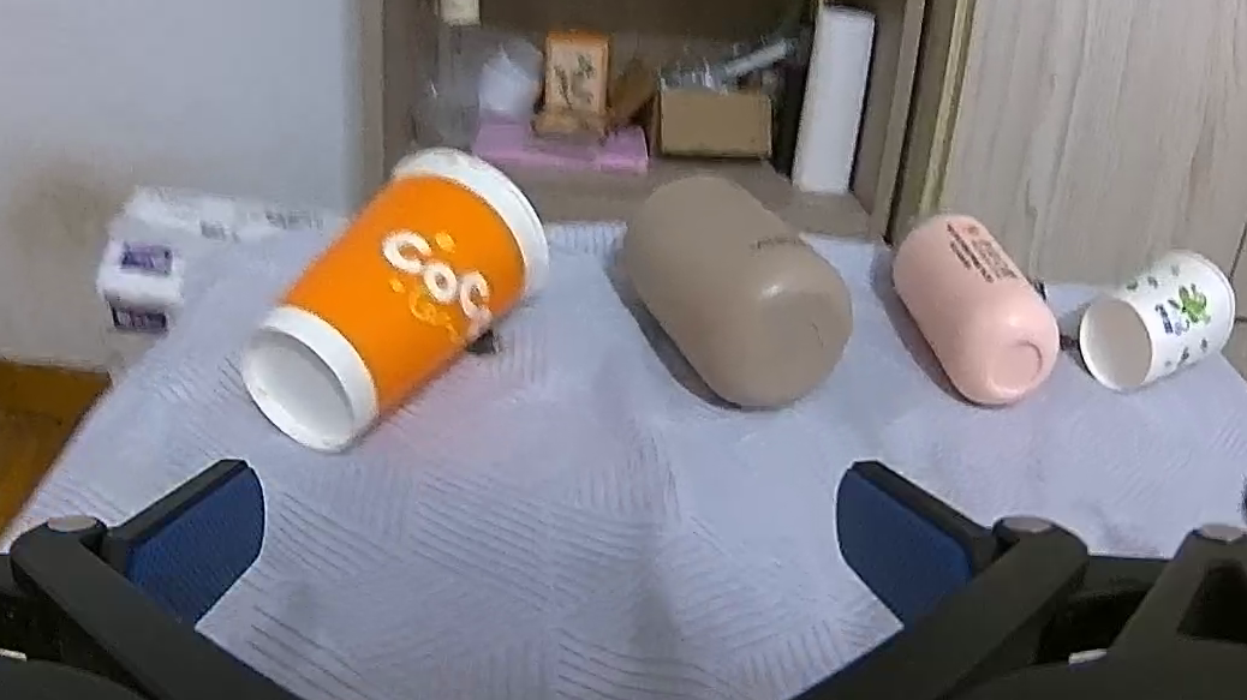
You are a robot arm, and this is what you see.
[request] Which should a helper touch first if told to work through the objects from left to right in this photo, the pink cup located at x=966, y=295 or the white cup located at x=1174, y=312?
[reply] The pink cup
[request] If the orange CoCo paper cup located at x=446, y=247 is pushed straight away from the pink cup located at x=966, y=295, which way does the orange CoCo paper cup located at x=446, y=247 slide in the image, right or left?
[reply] Left
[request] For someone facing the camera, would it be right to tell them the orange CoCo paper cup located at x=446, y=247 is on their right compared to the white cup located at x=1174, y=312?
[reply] Yes
